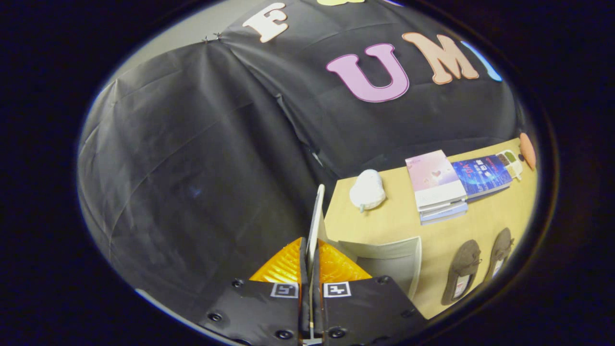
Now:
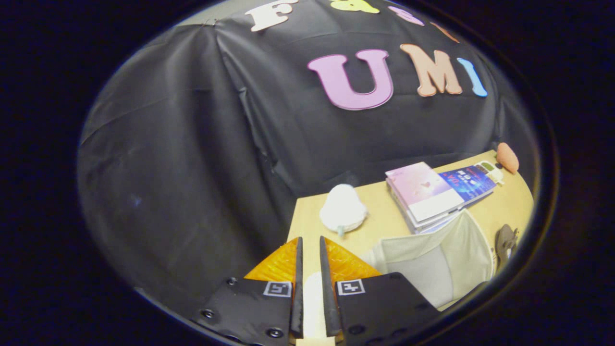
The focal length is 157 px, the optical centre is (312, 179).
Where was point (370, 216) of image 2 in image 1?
[390, 196]
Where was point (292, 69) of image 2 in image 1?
[315, 72]
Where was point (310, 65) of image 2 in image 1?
[329, 67]
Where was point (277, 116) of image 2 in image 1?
[313, 114]
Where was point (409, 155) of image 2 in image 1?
[439, 139]
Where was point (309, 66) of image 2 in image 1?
[328, 68]
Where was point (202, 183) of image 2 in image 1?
[261, 176]
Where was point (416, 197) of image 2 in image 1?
[424, 184]
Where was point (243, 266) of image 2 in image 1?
[292, 235]
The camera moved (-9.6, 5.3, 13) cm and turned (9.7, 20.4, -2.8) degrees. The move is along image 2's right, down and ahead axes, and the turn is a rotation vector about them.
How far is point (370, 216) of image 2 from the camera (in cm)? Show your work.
Match in image 1: (390, 196)
Lens distortion: too large to triangulate
Depth by eye ≈ 47.0 cm
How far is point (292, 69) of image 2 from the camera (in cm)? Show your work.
Match in image 1: (315, 72)
Lens distortion: too large to triangulate
Depth by eye ≈ 48.2 cm
